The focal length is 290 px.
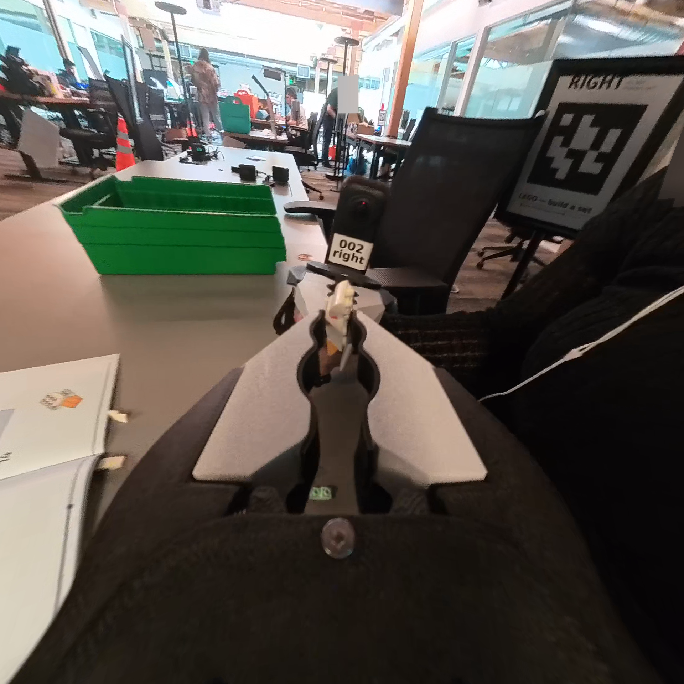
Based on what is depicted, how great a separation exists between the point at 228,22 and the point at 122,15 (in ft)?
5.221

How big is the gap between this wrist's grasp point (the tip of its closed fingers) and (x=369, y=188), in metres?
0.154

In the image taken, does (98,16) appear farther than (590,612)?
Yes

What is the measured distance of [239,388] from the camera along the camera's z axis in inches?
3.41

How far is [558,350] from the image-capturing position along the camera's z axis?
0.257 m

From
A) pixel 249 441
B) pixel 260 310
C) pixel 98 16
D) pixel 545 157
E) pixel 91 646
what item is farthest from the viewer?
pixel 98 16

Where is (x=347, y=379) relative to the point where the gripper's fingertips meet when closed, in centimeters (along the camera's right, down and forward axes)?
(0.6, 5.8, 17.6)

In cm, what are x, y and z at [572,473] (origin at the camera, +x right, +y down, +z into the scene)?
(17.1, 9.7, 21.3)

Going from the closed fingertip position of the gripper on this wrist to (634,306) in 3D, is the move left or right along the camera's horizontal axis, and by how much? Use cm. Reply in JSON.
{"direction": "right", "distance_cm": 22.3}

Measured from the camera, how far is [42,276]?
0.418 meters

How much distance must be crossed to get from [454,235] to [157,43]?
711.1 cm

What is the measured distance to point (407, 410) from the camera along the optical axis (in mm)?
80

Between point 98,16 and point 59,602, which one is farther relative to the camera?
point 98,16

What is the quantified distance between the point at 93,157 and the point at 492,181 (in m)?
5.176

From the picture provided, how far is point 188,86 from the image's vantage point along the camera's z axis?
12.756 ft

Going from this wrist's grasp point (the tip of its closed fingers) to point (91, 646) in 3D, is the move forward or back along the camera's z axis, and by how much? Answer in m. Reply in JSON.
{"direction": "back", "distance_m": 0.113}

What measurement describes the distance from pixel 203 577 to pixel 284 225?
0.932 meters

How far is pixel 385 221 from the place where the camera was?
39.33 inches

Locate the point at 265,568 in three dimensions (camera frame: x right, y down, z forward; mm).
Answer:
(-12, 37, 46)

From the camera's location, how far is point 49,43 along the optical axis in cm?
424.1

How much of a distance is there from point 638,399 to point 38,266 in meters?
0.719

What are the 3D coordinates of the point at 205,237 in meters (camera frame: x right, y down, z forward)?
(-0.206, -0.158, 0.433)

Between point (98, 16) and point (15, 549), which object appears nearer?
point (15, 549)

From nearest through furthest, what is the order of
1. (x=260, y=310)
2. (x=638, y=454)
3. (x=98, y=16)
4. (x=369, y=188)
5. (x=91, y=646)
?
(x=91, y=646)
(x=638, y=454)
(x=369, y=188)
(x=260, y=310)
(x=98, y=16)

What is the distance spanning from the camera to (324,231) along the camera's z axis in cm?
105.1

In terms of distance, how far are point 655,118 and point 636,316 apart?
0.614 m

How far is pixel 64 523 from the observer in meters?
0.178
